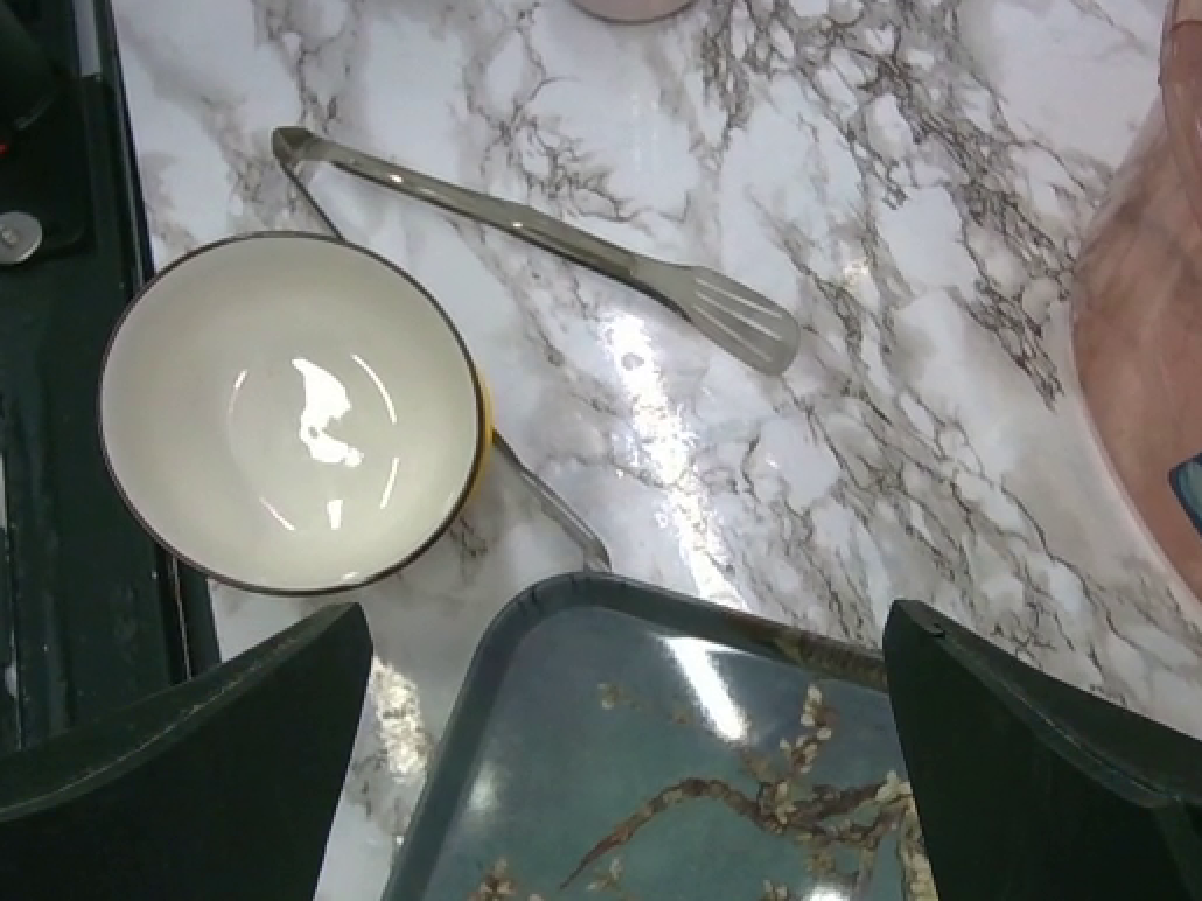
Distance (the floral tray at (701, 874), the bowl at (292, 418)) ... 22cm
